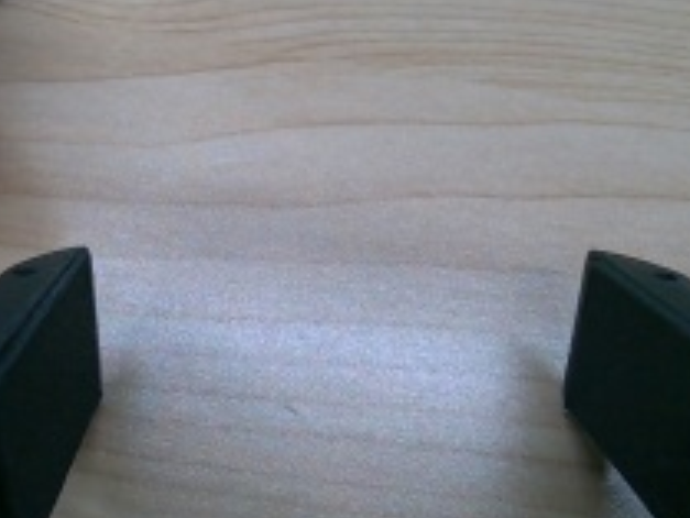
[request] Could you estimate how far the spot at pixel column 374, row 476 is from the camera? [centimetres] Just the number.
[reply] 10
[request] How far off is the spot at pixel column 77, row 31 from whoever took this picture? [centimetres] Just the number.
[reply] 13
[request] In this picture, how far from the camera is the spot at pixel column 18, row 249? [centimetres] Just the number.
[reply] 11
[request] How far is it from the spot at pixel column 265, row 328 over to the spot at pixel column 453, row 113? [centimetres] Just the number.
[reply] 5
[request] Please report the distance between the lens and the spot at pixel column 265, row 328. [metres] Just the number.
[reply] 0.11
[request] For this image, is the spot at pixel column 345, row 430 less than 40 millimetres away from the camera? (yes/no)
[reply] No.
